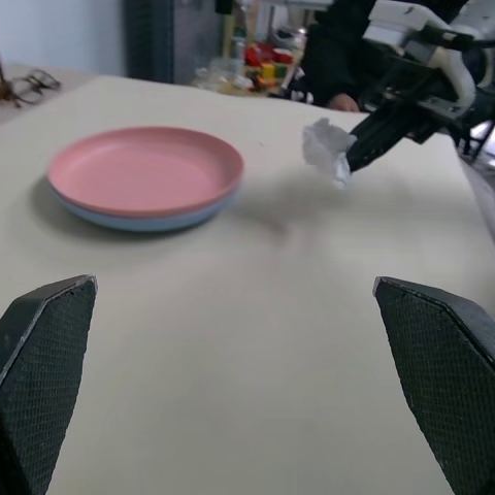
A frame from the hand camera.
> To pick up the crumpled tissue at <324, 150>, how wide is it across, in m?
0.046m
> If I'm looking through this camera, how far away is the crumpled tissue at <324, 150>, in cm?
33.5cm
